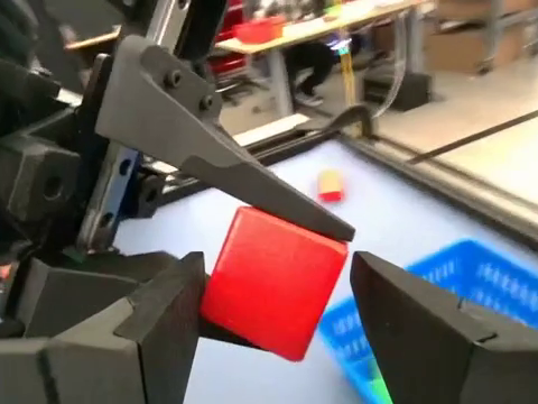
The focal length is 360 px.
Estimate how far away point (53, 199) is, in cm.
11.3
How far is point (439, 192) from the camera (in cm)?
38.5
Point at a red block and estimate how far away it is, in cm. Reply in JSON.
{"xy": [280, 263], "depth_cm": 9.8}
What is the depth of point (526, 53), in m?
2.981
